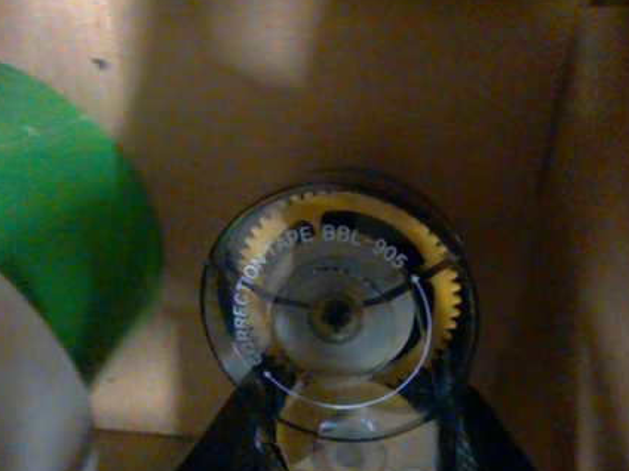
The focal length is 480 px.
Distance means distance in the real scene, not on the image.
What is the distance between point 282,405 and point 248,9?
80mm

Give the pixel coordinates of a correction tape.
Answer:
(337, 317)

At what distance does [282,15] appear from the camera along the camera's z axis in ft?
0.33

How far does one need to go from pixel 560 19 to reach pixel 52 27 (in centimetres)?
10.8

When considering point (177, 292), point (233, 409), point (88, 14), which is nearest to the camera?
point (233, 409)

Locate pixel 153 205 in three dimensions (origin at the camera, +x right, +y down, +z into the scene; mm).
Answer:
(-40, -8, 125)

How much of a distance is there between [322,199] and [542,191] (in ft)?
0.19

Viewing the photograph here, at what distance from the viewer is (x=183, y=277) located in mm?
133

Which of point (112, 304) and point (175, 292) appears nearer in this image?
point (112, 304)

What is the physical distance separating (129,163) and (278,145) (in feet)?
0.12

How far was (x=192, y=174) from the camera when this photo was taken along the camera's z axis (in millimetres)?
120

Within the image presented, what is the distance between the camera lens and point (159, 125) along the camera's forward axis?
11.6 cm

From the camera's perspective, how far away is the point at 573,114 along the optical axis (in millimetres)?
99

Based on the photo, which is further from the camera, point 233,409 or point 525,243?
point 525,243

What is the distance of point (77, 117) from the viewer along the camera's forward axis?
11.6cm

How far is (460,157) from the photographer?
0.11 m

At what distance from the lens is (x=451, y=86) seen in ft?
0.34

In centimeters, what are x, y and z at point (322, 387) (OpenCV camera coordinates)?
(0.2, 2.8, 8.8)
